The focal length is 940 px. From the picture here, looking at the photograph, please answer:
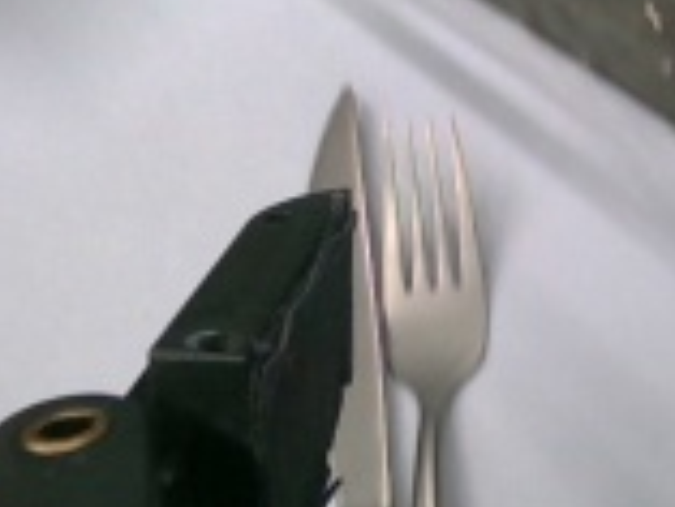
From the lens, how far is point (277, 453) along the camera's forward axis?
7.4 centimetres

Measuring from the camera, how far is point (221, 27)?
30.2cm

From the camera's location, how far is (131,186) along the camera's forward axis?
0.270 meters

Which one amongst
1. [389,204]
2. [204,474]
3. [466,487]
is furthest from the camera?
[389,204]

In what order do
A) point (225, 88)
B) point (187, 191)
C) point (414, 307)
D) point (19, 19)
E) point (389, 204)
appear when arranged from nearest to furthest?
point (414, 307) → point (389, 204) → point (187, 191) → point (225, 88) → point (19, 19)

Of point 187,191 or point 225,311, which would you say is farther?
point 187,191

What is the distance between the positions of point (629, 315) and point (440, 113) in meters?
0.082

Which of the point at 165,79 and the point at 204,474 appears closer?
the point at 204,474

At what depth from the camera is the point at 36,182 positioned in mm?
282

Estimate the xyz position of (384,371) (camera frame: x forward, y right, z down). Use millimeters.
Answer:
(209, 11, 26)

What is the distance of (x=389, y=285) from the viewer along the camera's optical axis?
0.735ft

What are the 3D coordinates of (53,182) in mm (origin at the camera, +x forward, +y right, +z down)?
(280, -79, -21)

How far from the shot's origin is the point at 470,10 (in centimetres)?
27.4

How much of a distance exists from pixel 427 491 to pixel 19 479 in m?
0.133

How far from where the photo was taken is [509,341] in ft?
0.680

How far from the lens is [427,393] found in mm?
203

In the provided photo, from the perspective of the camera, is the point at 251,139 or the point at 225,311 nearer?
the point at 225,311

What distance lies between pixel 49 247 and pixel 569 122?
0.469 feet

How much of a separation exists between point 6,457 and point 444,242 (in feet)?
0.549

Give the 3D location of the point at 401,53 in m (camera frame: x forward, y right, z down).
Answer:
(0.271, 0.019, -0.059)

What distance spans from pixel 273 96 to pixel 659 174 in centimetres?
11.5

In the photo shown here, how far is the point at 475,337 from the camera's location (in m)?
0.209

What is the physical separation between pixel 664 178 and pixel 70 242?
6.18 inches
